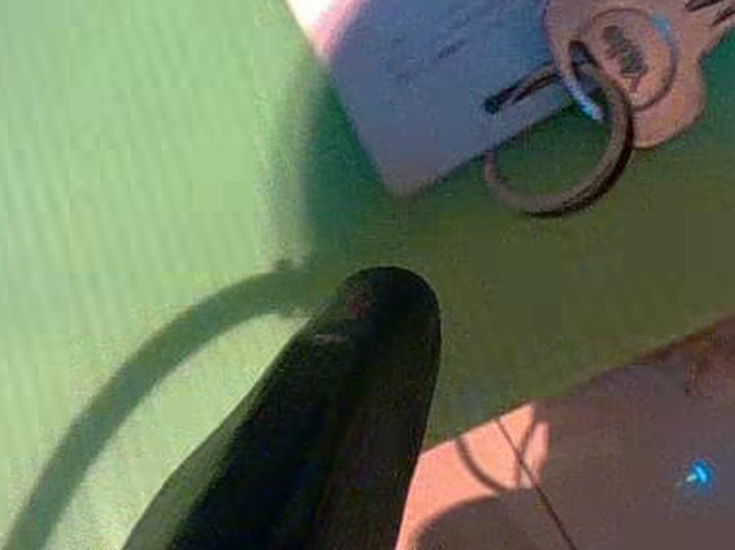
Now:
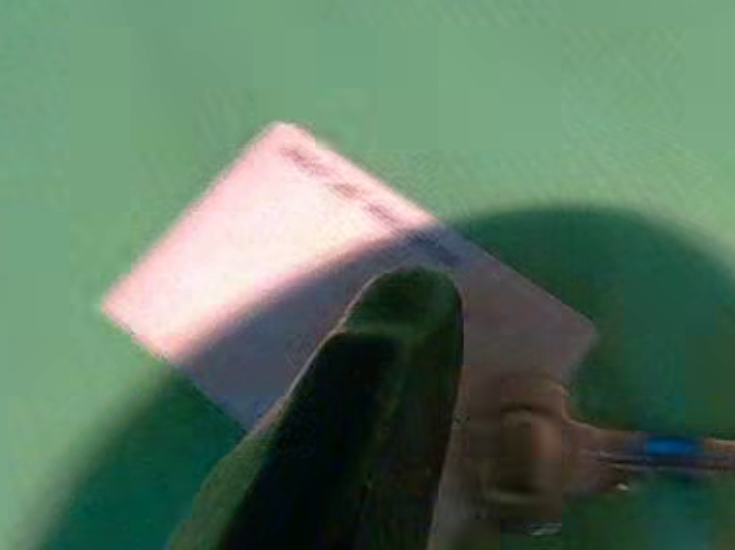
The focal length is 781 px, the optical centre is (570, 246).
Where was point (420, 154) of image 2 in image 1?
out of view
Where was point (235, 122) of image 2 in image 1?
out of view
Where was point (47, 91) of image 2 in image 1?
out of view
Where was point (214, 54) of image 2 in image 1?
out of view
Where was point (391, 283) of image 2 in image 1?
on the gripper
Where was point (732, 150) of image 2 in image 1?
out of view
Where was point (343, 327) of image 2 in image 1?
on the gripper
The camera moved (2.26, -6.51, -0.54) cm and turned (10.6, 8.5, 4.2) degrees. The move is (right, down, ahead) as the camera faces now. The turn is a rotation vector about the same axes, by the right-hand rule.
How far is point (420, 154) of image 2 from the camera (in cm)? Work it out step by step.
Match in image 1: out of view, so can't triangulate
Estimated depth ≈ 14.4 cm
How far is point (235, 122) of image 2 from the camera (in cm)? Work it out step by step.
Match in image 1: out of view, so can't triangulate
Estimated depth ≈ 14.8 cm
